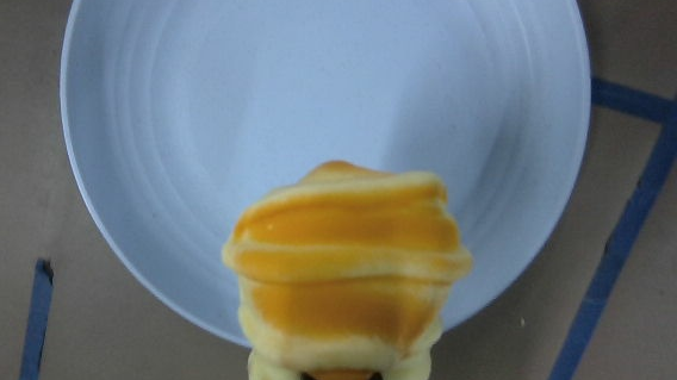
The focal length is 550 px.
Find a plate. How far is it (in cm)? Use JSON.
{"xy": [249, 47], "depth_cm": 23.0}
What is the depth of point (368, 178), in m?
0.15
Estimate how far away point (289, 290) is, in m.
0.14
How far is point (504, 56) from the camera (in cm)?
21.7
